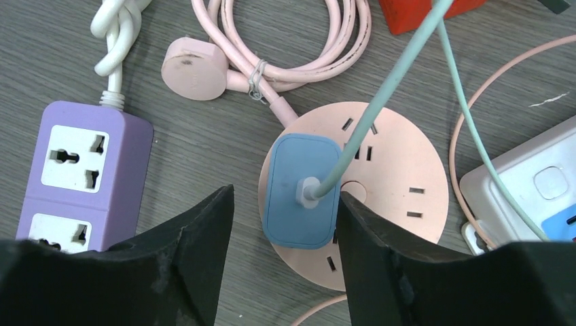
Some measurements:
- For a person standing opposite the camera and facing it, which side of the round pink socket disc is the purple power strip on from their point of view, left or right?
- right
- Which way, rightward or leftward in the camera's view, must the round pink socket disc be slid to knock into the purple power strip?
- leftward
